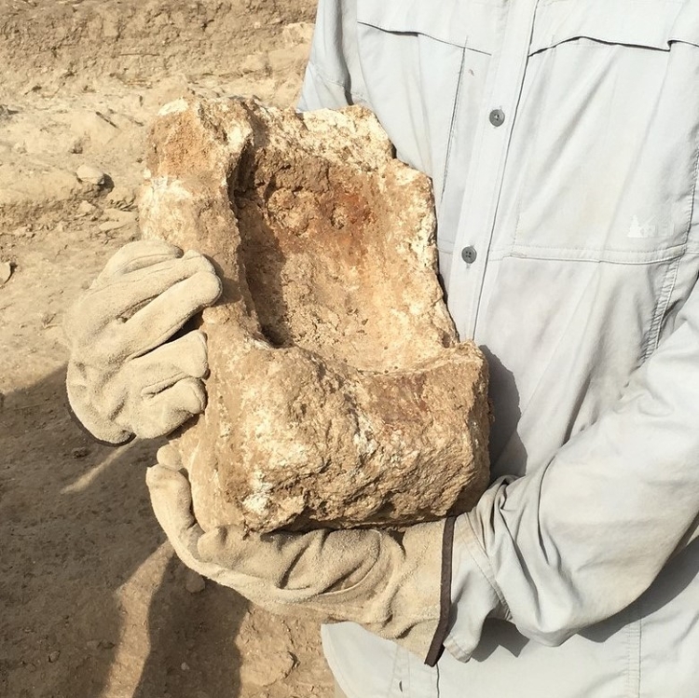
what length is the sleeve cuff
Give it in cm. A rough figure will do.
11
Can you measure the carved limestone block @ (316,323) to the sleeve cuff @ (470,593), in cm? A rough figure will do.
26
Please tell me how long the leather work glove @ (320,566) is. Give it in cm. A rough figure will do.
24
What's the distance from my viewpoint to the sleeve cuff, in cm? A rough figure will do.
93
